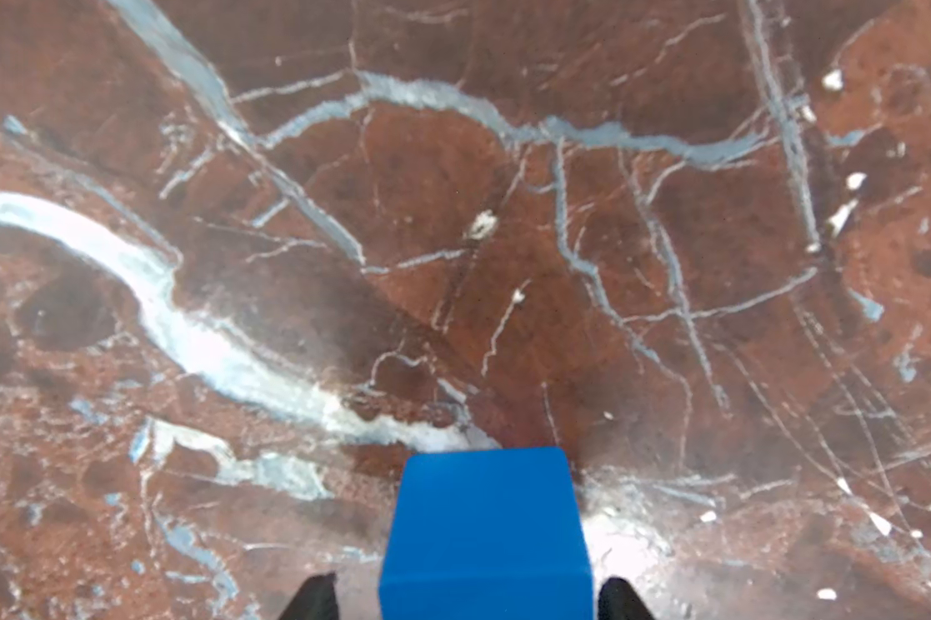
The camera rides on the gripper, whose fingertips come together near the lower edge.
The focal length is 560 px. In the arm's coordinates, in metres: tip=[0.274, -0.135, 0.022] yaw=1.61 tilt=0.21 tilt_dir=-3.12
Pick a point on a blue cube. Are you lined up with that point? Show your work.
Blue cube: pixel (485, 592)
Where the gripper would land: (469, 619)
Error right in the image ≈ 0.002 m
Error up in the image ≈ 0.015 m
Image right, in the arm's axes = (cos(yaw), sin(yaw)) = (cos(1.61), sin(1.61)) = (-0.039, 0.999)
Image up, in the arm's axes = (-sin(yaw), cos(yaw)) = (-0.999, -0.039)
Move = error right × image right + error up × image up = 0.002 × (-0.039, 0.999) + 0.015 × (-0.999, -0.039) = (-0.015, 0.001) m
New position = tip + move = (0.274, -0.135) + (-0.015, 0.001) = (0.259, -0.134) m
Length of the move = √((-0.015)² + 0.001²) = 0.015 m
Lined up (within 0.02 m)? 0.015 < 0.02, so yes
